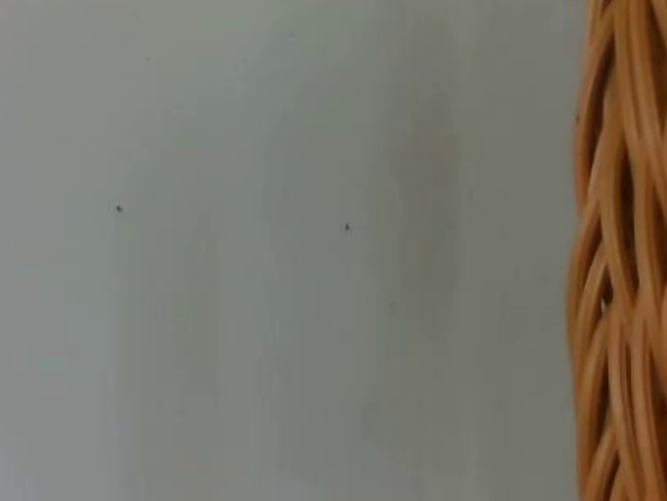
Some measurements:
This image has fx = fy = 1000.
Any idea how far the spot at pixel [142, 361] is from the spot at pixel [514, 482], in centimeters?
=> 10.2 cm
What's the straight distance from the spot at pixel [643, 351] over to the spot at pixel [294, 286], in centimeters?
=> Looks like 10.5 cm.
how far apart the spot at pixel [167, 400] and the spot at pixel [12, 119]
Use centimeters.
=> Approximately 6.8 cm.
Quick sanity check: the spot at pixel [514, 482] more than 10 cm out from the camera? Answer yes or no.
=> yes
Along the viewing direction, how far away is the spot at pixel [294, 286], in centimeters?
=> The camera is 23.6 cm from the spot at pixel [294, 286].
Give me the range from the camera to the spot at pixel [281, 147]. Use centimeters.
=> Maybe 24.0 cm.
